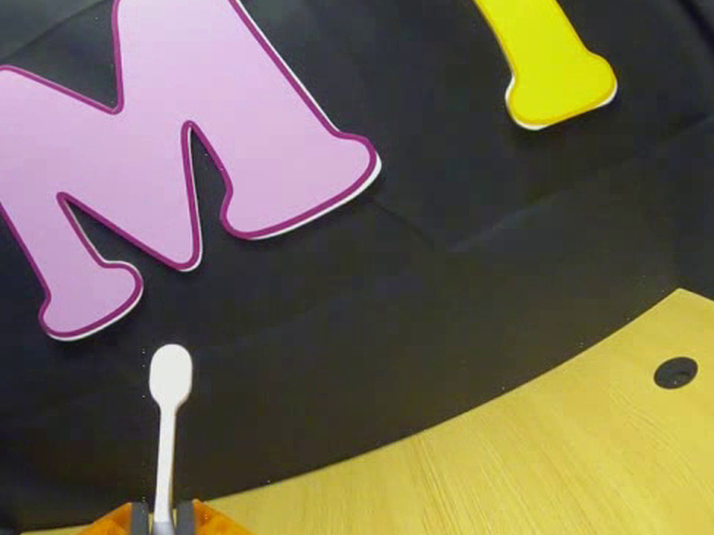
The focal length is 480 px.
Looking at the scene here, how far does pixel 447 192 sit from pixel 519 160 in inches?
3.68

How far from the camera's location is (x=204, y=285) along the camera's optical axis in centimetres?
40.2

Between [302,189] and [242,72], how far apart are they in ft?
0.418

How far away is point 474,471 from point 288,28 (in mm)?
497

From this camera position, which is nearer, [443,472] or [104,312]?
[104,312]

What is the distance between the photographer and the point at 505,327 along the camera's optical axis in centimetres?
49.5

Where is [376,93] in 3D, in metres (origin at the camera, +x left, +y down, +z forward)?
(-0.031, -0.173, 0.401)

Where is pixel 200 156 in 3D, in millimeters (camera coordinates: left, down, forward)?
(127, -110, 375)

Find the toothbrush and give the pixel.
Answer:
[166,419]

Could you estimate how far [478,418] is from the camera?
0.512 meters

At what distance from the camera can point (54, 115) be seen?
338mm

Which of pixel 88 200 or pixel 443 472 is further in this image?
pixel 443 472

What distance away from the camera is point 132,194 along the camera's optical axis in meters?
0.365

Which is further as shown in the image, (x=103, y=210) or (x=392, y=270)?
(x=392, y=270)

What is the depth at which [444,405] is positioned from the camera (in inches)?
20.34

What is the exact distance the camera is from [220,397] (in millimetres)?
448

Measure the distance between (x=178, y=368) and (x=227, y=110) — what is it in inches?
11.60

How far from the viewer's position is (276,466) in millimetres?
507
